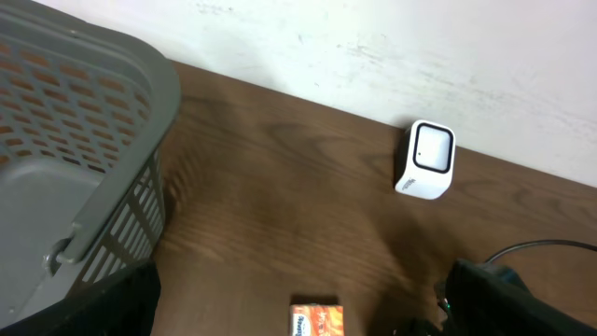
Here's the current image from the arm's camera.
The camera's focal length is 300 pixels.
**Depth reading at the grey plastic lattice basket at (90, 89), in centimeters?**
Close to 29.1 centimeters.

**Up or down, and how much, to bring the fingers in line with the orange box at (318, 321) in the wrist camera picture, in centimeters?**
Move 28.9 centimeters down.

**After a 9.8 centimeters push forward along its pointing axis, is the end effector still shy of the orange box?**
Yes

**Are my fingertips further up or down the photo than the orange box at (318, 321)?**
In the photo, the fingertips appear further up.

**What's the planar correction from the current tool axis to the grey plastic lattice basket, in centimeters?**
Needs 20.4 centimeters to the left and 1.3 centimeters up to point at the grey plastic lattice basket.

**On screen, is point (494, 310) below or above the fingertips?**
Point (494, 310) appears below the fingertips in the picture.

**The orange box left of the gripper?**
No

